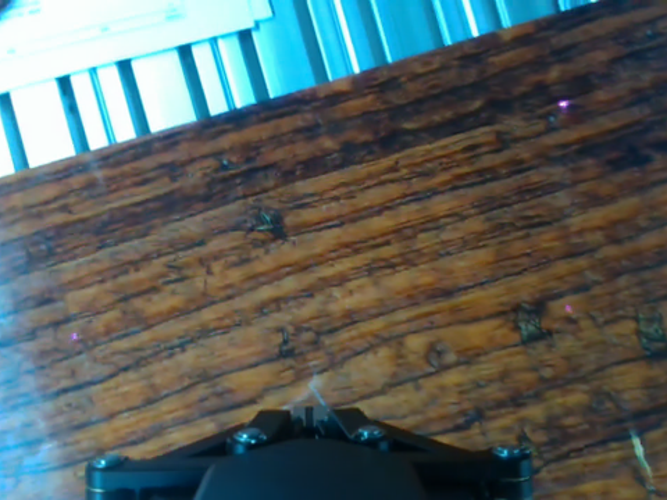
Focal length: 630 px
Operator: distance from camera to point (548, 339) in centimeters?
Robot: That's 39.9 cm.
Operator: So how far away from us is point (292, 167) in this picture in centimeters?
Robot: 39.9 cm from the camera.
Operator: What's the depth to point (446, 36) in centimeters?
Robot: About 40.5 cm.
